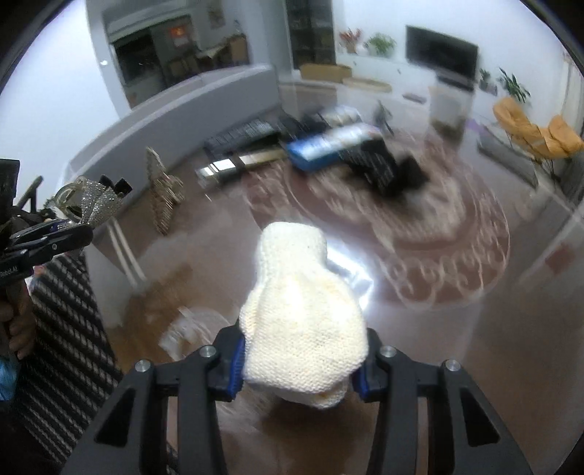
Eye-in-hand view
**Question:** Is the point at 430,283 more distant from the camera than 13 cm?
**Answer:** yep

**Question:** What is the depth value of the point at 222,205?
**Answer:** 23.6 cm

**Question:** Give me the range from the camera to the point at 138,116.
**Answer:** 40.4 cm

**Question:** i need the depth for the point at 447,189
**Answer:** 22.2 cm

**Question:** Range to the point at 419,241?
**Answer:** 18.4 cm

